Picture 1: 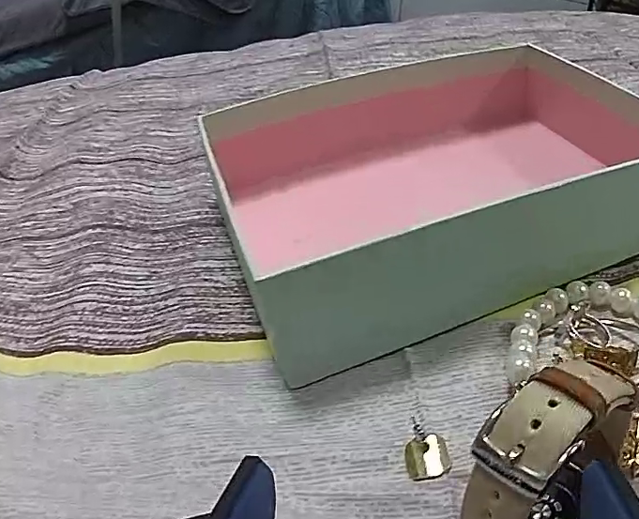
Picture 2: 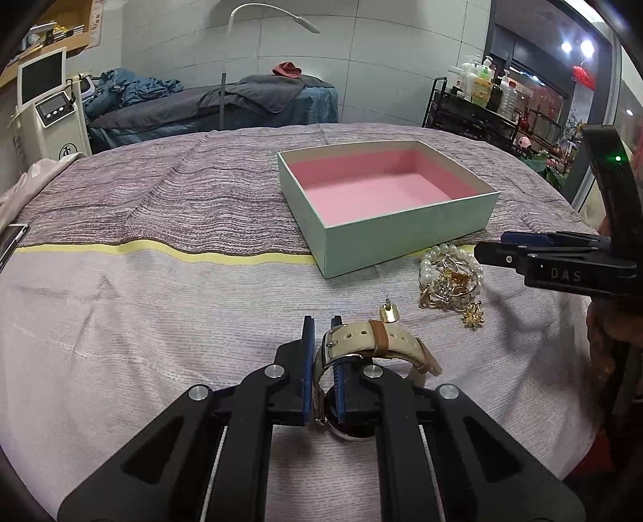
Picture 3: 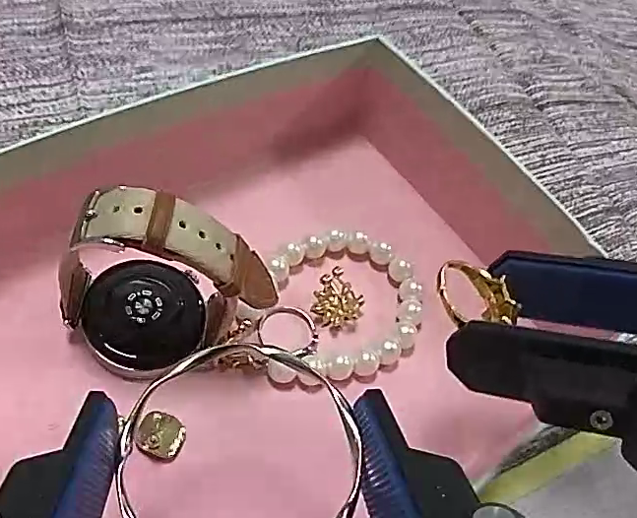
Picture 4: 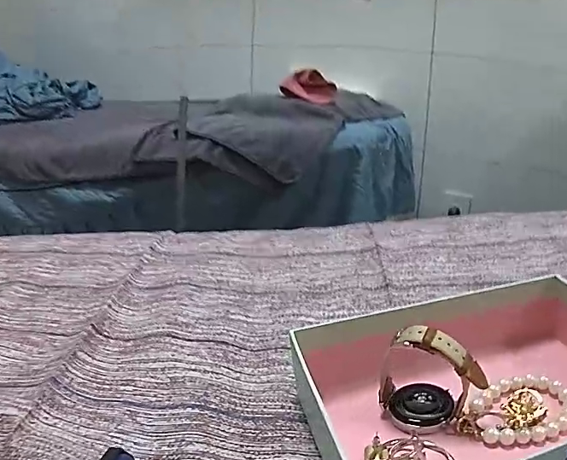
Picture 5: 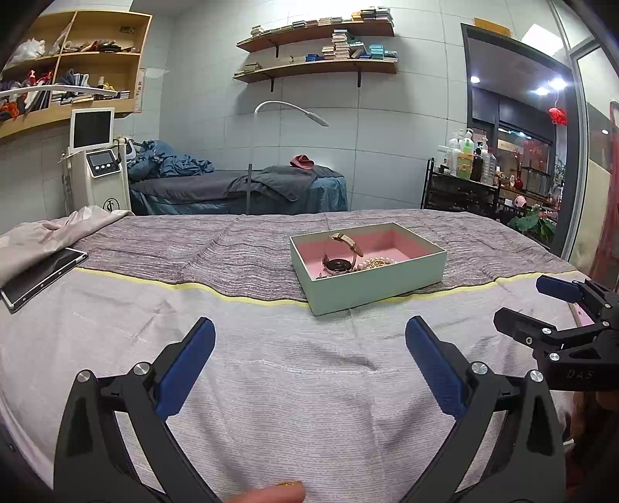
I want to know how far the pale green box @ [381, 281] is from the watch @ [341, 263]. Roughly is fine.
~0.10 m
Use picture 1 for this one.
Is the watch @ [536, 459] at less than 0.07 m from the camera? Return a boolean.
false
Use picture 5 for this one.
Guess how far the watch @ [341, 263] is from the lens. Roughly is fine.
~0.37 m
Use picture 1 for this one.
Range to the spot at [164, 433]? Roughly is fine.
~0.18 m
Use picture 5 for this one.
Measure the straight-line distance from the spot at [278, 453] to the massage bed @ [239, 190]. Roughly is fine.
~1.06 m
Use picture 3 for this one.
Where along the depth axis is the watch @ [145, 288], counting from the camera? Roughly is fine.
~0.19 m
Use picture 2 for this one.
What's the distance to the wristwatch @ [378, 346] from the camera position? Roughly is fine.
~0.08 m
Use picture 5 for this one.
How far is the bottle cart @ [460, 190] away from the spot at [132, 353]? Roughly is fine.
~1.16 m
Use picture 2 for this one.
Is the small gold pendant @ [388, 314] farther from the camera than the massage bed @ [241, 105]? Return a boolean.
false
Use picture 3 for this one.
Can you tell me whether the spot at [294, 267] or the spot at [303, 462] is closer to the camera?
the spot at [303, 462]
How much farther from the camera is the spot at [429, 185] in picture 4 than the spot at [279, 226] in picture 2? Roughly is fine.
1.31 m
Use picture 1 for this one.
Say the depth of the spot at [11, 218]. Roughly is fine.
~0.31 m
